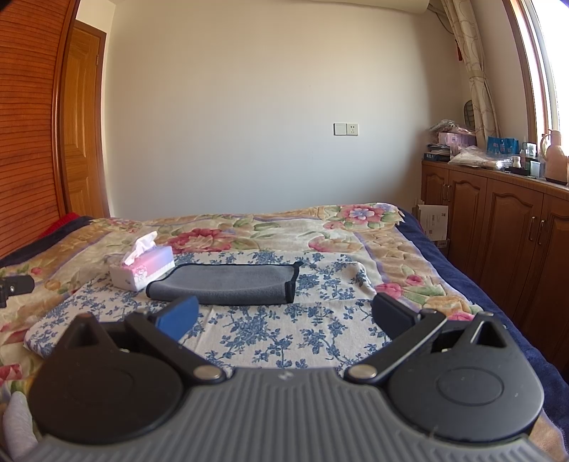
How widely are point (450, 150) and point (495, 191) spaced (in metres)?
0.534

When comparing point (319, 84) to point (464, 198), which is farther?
point (319, 84)

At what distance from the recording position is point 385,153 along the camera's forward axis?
167.9 cm

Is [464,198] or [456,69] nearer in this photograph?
[464,198]

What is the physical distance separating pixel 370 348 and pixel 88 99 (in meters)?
2.289

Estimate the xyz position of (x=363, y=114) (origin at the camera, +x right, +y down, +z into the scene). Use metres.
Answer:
(0.523, -0.801, 1.608)

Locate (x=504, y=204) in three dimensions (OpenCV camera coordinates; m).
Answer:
(0.957, -0.127, 0.854)

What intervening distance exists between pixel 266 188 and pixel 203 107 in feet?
2.428

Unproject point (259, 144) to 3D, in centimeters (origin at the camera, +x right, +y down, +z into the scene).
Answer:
(-17.9, -59.6, 169.8)

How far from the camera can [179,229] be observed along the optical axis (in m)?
0.983

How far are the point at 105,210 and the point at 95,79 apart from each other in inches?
43.62

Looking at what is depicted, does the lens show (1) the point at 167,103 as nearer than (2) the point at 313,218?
No

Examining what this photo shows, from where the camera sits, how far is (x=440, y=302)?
0.453 metres

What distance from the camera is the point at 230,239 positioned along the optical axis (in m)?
0.880

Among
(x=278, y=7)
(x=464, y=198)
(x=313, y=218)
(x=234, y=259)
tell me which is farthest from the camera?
(x=278, y=7)

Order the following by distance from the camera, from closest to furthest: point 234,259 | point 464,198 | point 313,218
point 234,259 → point 313,218 → point 464,198

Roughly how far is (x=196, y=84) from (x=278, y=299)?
68.23 inches

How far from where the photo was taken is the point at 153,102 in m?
1.600

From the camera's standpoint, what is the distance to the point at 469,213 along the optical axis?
114.1 cm

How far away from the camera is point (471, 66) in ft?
3.582

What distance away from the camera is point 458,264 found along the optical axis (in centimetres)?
125.9

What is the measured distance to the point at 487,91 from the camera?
3.576 ft

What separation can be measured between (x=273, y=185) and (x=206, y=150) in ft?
1.761
